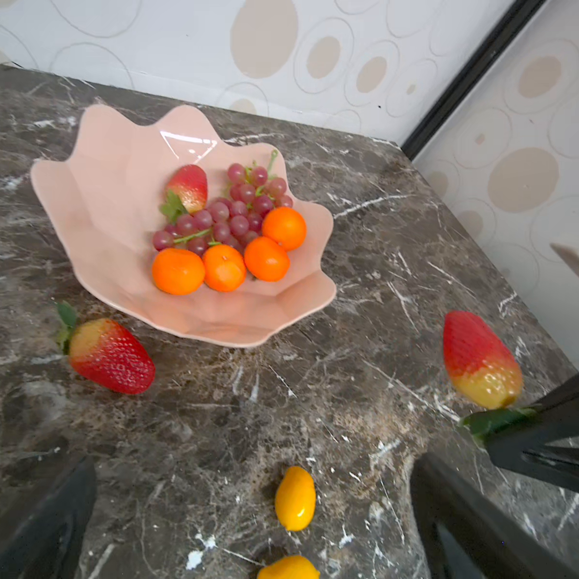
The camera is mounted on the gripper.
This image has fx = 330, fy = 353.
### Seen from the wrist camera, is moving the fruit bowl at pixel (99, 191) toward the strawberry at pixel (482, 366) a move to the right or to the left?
right

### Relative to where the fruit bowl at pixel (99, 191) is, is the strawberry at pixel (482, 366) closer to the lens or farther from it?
closer

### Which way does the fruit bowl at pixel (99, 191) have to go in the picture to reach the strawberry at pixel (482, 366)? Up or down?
down

